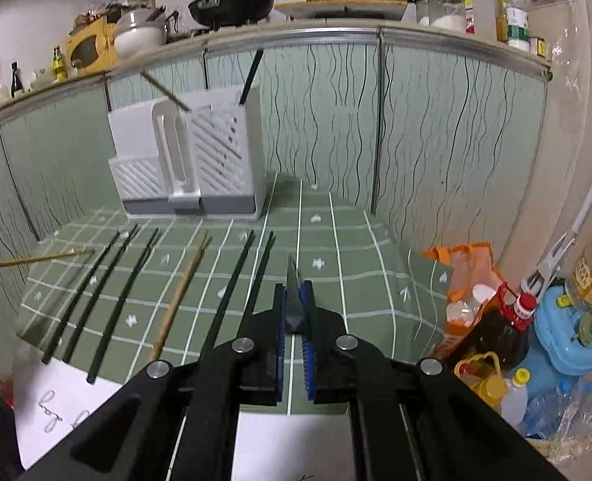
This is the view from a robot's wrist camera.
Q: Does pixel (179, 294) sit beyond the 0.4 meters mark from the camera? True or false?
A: False
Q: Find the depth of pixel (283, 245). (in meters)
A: 0.342 meters
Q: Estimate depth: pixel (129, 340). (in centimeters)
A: 22.1 centimeters
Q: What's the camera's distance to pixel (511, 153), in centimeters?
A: 48.8 centimeters
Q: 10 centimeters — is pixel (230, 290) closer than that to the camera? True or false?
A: False
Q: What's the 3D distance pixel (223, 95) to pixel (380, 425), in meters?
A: 0.417 meters
